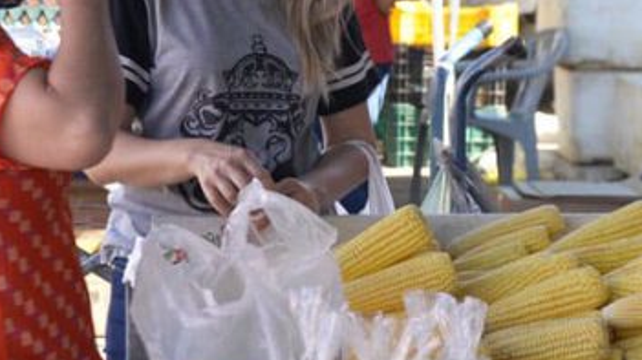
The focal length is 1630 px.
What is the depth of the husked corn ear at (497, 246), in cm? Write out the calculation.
Edge pixels: (455, 266), (551, 234)
Real size ≈ 20.8 cm
Apparent size = √((551 − 455)² + (266 − 234)²) = 101 px
Distance from the camera = focal length × real size ÷ apparent size = 1630 × 20.8 ÷ 101 = 335.7 cm
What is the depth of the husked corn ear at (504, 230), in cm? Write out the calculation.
Edge pixels: (453, 256), (564, 219)
Real size ≈ 25.5 cm
Apparent size = √((564 − 453)² + (256 − 219)²) = 117 px
Distance from the camera = focal length × real size ÷ apparent size = 1630 × 25.5 ÷ 117 = 355.3 cm
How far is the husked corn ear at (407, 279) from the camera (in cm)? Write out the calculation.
Edge pixels: (348, 304), (455, 268)
Real size ≈ 20.9 cm
Apparent size = √((455 − 348)² + (304 − 268)²) = 113 px
Distance from the camera = focal length × real size ÷ apparent size = 1630 × 20.9 ÷ 113 = 301.5 cm
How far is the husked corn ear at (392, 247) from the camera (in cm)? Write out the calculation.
Edge pixels: (337, 260), (428, 223)
Real size ≈ 18.9 cm
Apparent size = √((428 − 337)² + (260 − 223)²) = 98 px
Distance from the camera = focal length × real size ÷ apparent size = 1630 × 18.9 ÷ 98 = 314.4 cm
